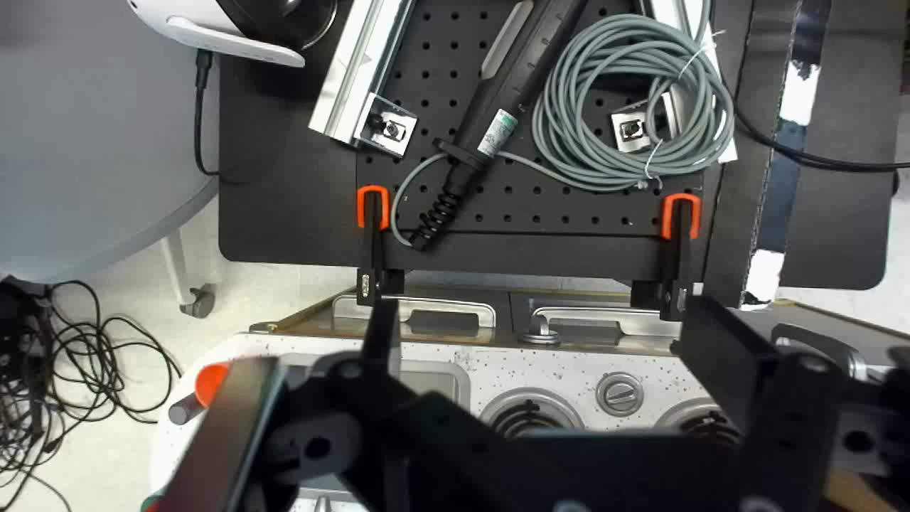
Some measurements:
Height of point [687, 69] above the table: 2.6 inches.
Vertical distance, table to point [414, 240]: 0.6 inches.
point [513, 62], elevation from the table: 1.7 inches.
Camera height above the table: 18.8 inches.
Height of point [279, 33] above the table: 2.2 inches.
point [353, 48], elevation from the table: 1.6 inches.
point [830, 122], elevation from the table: 0.0 inches.
